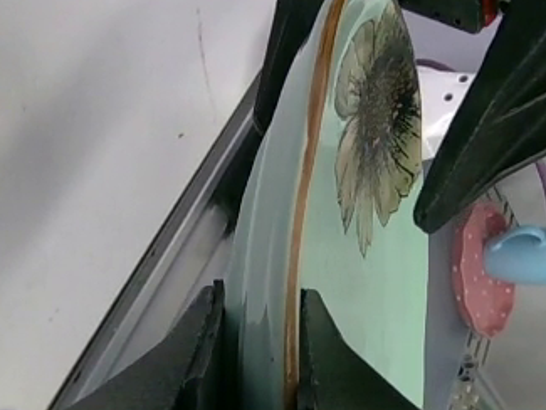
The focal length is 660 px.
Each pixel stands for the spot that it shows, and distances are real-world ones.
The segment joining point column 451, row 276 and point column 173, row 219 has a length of 0.493 m.
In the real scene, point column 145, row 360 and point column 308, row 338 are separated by 0.027 m, point to point.
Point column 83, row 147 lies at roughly 0.477 m from the camera.
